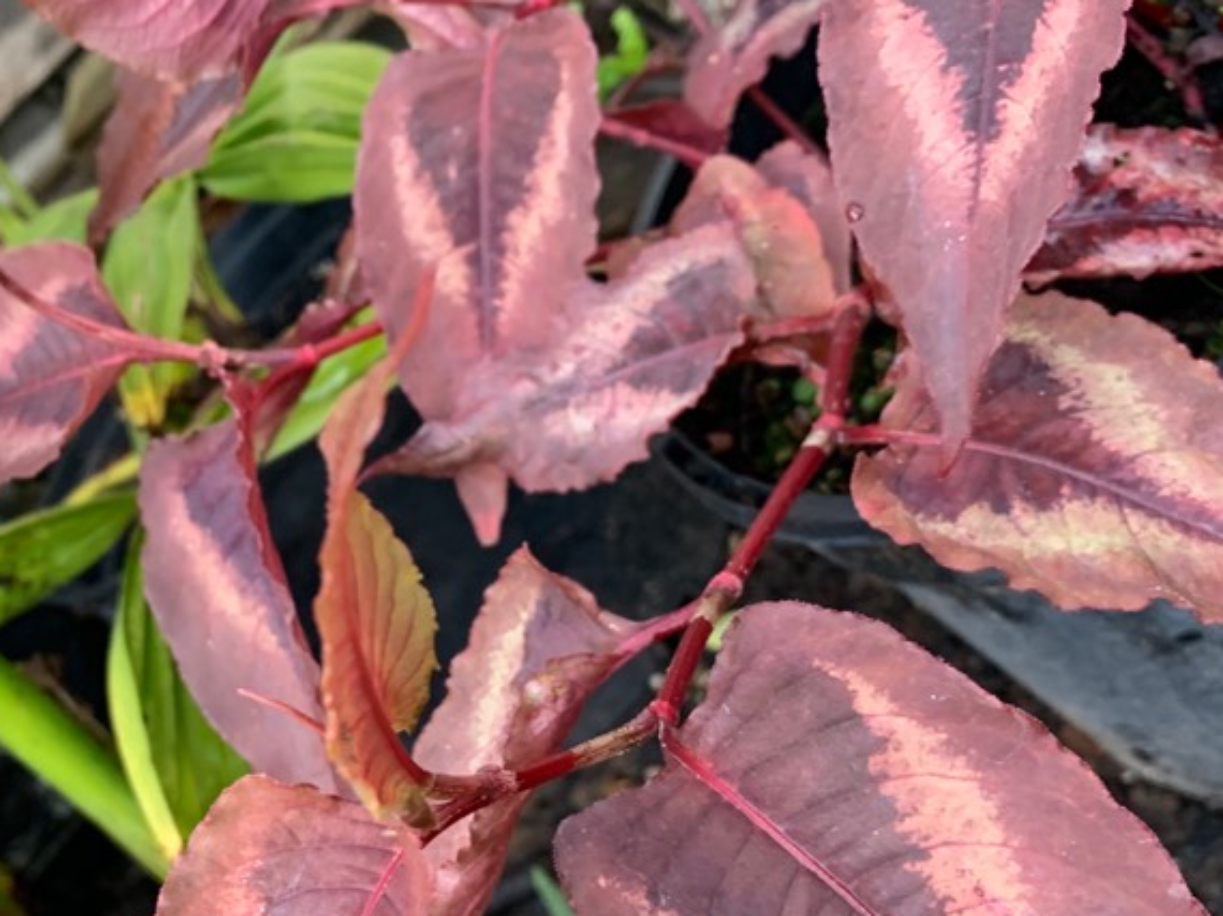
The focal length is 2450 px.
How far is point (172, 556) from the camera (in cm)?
45.1
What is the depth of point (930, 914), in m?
0.362
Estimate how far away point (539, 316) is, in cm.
42.7
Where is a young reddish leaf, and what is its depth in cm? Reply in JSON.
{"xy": [372, 621], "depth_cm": 35.4}
